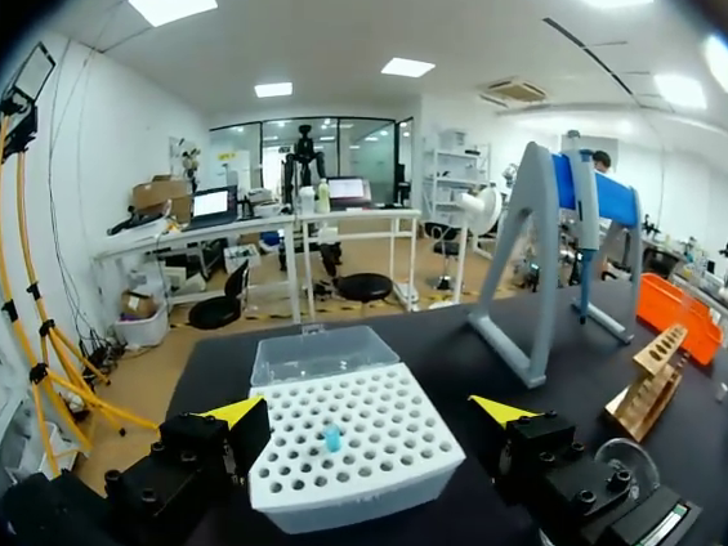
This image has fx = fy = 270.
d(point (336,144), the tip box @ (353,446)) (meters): 5.97
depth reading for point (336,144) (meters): 5.36
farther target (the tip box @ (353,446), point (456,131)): point (456,131)
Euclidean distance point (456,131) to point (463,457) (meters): 5.07
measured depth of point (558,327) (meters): 0.38
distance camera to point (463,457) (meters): 0.13
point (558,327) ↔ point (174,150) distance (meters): 4.55
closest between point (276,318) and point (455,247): point (276,318)
